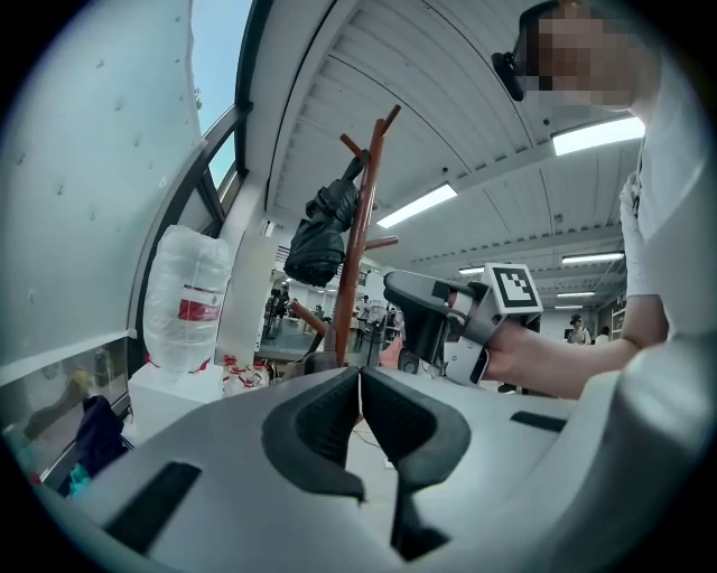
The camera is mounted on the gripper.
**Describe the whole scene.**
The view looks across a large indoor space with a white ribbed ceiling and long bright lights, with windows on the left. A brown wooden stand with a black item hanging on it rises in the middle, and a big clear bottle sits on a white box to the left. On the right, a person in a white top with a pixelated face stands close by, with a marker-bearing device at the end of the forearm.

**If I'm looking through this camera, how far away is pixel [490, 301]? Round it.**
15cm.

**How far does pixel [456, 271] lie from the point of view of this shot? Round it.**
395cm.

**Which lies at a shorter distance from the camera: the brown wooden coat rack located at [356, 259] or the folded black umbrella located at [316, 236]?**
The folded black umbrella.

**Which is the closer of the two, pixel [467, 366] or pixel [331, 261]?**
Pixel [467, 366].

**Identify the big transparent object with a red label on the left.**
It is a large plastic water bottle.

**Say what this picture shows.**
A fisheye view over a gripper's dark jaws shows a room with a wooden coat rack, a large clear water bottle and a person whose forearm has a gripper device at the end.

